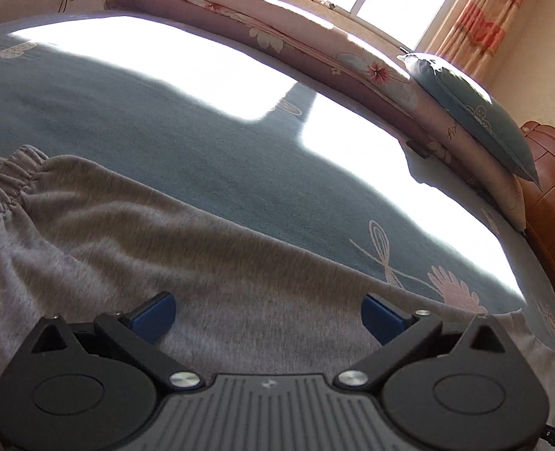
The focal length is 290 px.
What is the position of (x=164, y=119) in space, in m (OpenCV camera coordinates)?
(-0.119, -0.112, 0.274)

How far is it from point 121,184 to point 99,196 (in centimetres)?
1.7

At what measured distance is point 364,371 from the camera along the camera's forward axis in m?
0.06

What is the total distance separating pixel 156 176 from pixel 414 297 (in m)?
0.24

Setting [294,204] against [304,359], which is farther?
[294,204]

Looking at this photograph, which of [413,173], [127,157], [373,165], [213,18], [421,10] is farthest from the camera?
[421,10]

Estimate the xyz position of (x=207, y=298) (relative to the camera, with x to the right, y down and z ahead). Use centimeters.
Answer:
(-4.0, 4.2, 15.9)

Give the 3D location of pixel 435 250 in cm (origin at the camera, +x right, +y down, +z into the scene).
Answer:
(21.7, 3.4, 35.3)

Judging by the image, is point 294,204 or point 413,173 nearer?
point 294,204

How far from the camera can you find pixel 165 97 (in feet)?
1.02

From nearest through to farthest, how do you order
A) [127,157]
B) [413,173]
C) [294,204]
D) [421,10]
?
[127,157] → [294,204] → [413,173] → [421,10]

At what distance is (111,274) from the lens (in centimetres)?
13.7

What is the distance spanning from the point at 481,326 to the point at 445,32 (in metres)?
2.71

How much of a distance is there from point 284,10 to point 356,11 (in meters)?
1.73

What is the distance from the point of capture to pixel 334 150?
16.43 inches

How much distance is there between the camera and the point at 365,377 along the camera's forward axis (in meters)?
0.06

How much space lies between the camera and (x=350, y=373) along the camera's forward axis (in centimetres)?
6.4

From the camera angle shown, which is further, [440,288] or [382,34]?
[382,34]

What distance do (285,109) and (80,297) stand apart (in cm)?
42.7

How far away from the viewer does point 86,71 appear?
28.1 centimetres

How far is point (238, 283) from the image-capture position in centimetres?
17.5

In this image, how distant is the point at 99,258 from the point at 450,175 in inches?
38.90

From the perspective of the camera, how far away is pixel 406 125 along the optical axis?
2.894 feet
